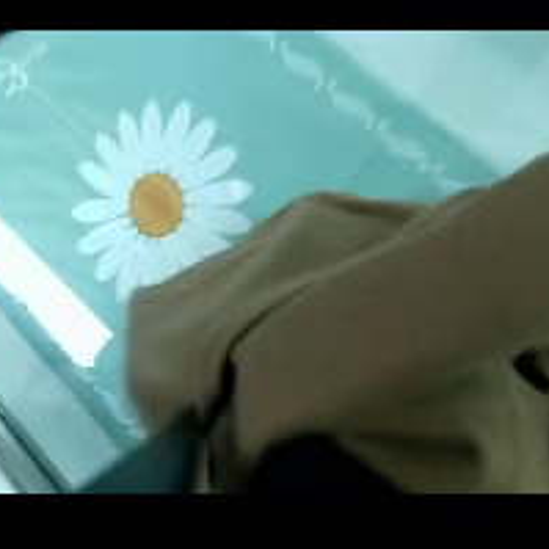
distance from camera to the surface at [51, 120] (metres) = 0.406
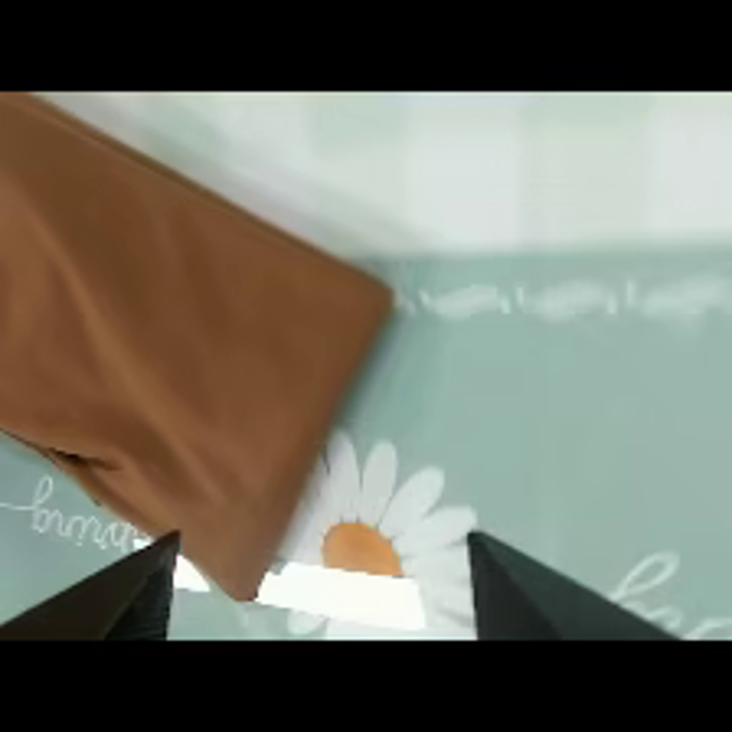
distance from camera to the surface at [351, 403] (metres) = 0.334
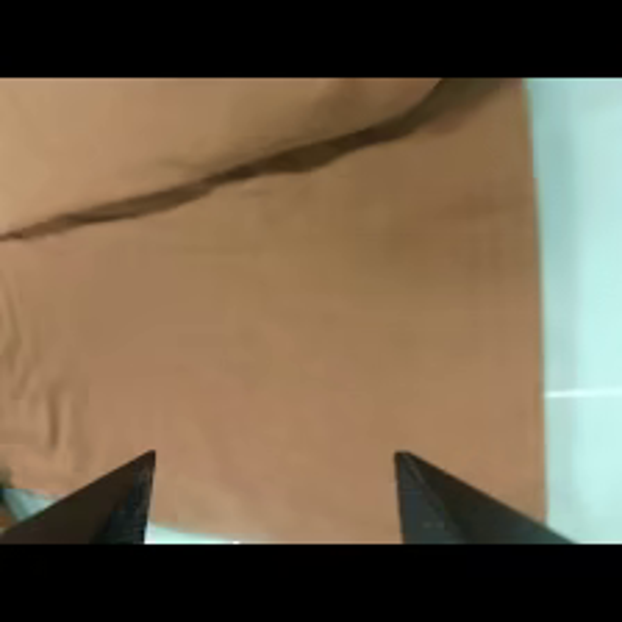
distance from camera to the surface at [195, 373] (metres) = 0.347
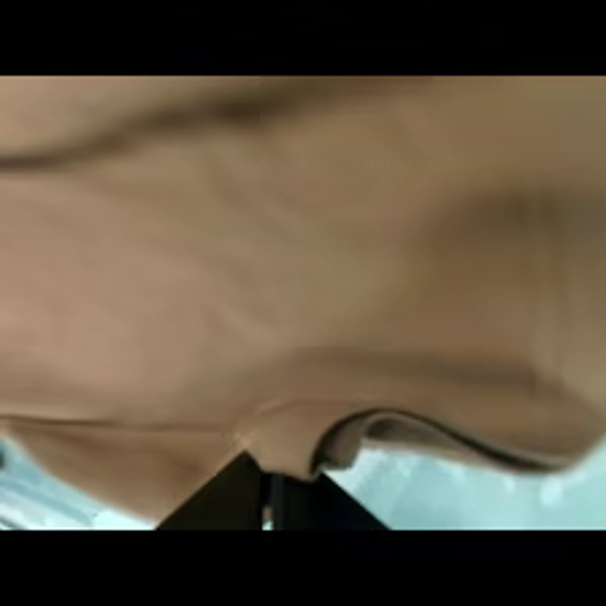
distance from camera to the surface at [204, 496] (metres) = 0.150
